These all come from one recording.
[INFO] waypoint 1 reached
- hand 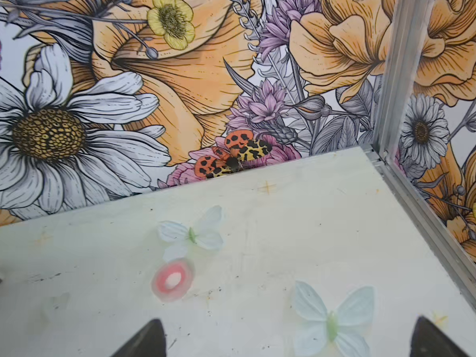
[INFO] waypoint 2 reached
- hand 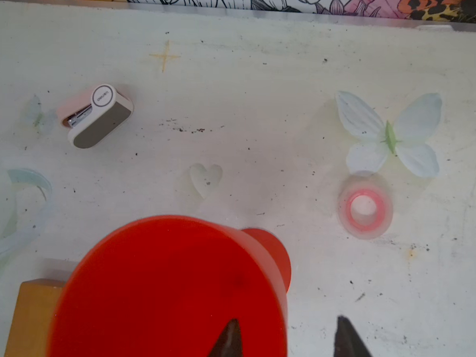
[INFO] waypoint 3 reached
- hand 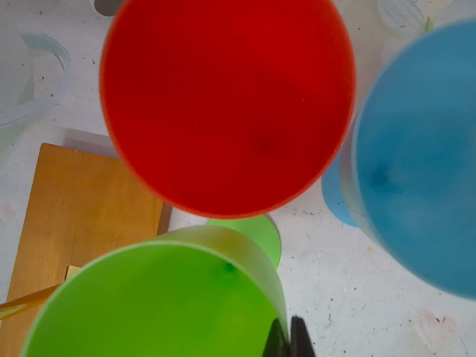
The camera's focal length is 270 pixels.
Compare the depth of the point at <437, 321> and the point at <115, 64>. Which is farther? point at <437, 321>
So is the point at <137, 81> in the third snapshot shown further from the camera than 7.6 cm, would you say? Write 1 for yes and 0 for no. 1
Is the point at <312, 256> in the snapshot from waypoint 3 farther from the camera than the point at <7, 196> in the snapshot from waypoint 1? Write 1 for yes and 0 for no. 0
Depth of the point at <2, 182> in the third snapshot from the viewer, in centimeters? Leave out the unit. 30.9
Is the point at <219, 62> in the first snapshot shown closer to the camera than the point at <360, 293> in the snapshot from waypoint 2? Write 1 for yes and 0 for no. 0
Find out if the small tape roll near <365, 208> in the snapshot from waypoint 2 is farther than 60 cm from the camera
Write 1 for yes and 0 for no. 0
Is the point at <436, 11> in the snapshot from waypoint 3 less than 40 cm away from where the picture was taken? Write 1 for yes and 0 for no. 1
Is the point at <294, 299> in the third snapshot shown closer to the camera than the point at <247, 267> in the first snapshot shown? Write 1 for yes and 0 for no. 1
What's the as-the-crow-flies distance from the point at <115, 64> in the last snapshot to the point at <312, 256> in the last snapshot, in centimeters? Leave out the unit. 20.2
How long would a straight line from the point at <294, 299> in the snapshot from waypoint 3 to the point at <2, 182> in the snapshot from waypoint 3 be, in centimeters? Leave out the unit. 30.1
